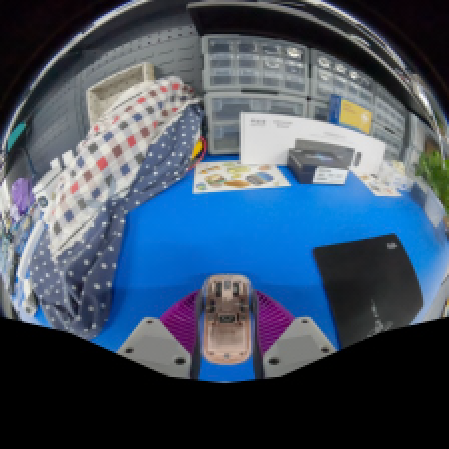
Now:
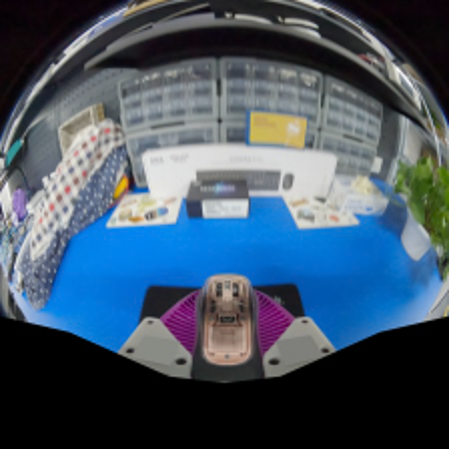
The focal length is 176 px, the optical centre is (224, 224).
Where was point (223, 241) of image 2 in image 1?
[341, 203]
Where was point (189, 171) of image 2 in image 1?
[288, 139]
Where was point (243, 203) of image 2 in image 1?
[344, 172]
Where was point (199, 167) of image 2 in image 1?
[297, 136]
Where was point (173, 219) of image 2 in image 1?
[285, 183]
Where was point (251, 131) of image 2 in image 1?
[341, 113]
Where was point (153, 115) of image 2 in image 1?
[244, 78]
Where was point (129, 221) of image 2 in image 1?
[227, 186]
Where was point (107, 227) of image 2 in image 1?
[195, 193]
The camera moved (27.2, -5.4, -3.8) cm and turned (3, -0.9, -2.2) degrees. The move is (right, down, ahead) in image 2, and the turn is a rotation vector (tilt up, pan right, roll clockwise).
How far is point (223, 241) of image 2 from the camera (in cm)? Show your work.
Match in image 1: (341, 203)
Lens distortion: too large to triangulate
Depth by eye: about 36.4 cm
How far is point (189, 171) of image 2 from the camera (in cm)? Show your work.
Match in image 1: (288, 139)
Lens distortion: too large to triangulate
Depth by eye: about 43.9 cm
